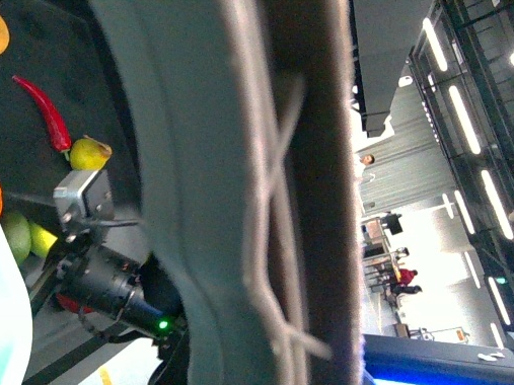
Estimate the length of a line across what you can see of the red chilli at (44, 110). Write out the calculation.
Real size ~ 13.8 cm
Edges: (26, 80), (68, 150)
Apparent size = sqrt((68 - 26)**2 + (150 - 80)**2) = 82 px
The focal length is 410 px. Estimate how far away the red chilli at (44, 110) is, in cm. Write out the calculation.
Distance = focal length * real size / apparent size = 410 * 13.8 / 82 = 69.0 cm
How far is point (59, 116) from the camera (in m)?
0.72
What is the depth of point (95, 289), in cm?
36.0
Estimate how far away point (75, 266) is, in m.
0.35
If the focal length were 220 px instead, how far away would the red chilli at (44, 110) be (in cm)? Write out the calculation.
Distance = focal length * real size / apparent size = 220 * 13.8 / 82 = 37.0 cm
